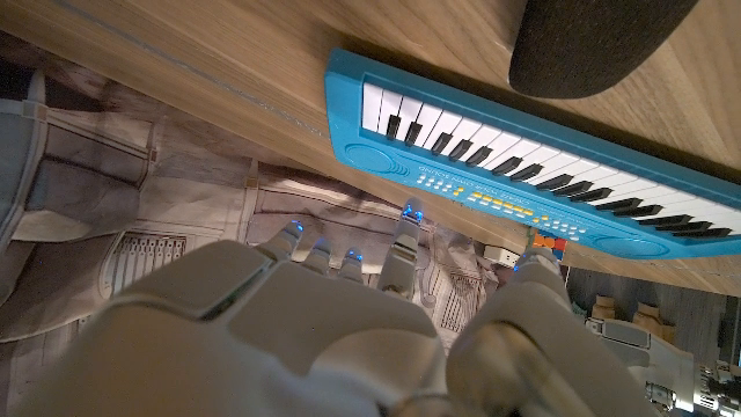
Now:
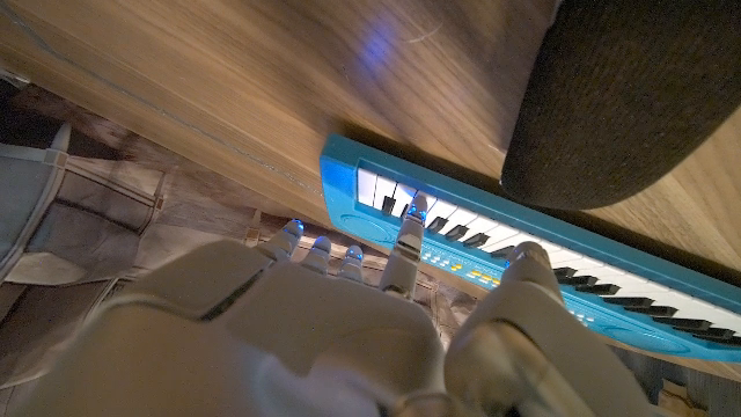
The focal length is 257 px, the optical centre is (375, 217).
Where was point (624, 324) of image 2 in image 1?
[613, 232]
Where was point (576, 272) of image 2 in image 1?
[572, 179]
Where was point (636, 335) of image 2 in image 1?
[622, 243]
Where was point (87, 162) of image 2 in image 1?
[69, 115]
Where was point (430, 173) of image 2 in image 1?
[435, 84]
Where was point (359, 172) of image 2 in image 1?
[365, 87]
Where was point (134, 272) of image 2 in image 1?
[140, 225]
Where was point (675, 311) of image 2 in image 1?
[660, 208]
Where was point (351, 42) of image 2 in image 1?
out of view
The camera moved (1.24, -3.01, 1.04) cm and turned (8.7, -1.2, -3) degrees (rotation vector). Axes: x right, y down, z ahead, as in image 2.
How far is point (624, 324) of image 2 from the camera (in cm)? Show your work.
Same point in image 1: (613, 232)
Lens distortion: small, but non-square pixels can throw off triangulation
Depth by eye: about 27.2 cm
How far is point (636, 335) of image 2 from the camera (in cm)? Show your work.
Same point in image 1: (622, 243)
Lens distortion: small, but non-square pixels can throw off triangulation
Depth by eye: about 28.6 cm
